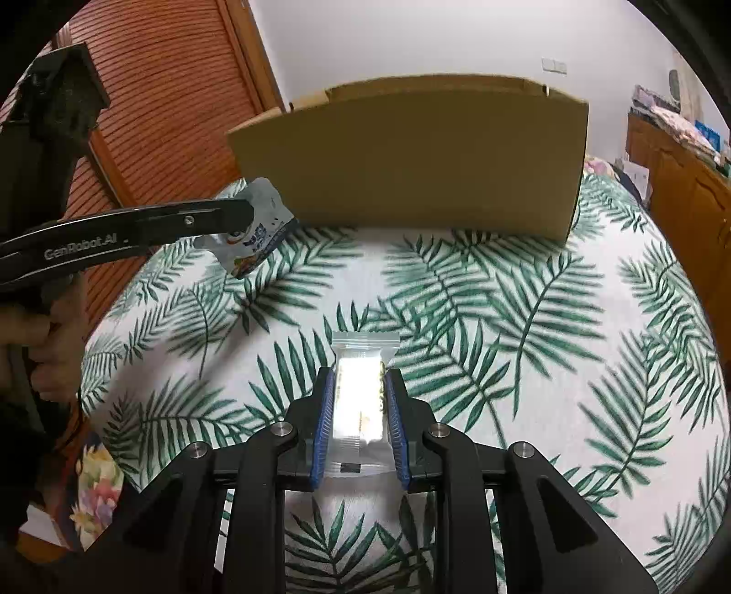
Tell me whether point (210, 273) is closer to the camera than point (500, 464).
no
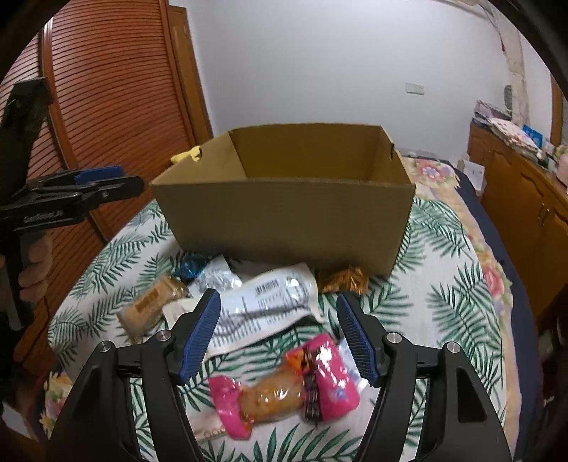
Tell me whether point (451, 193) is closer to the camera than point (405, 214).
no
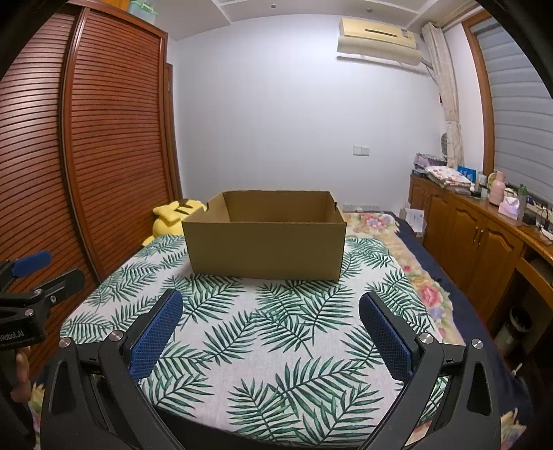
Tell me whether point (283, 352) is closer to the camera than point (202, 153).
yes
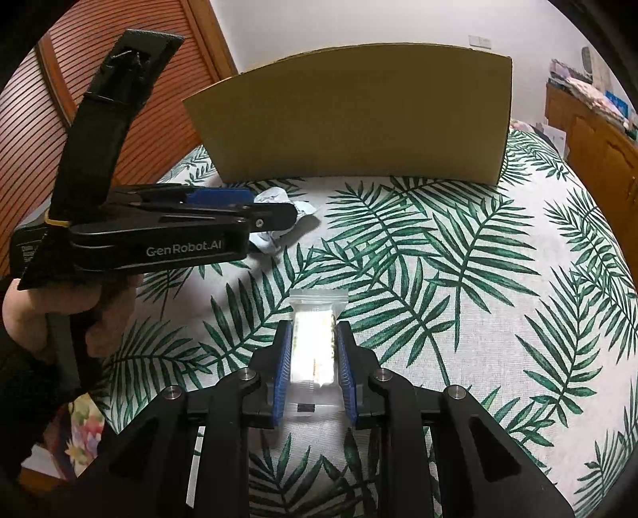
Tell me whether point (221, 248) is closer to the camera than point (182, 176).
yes
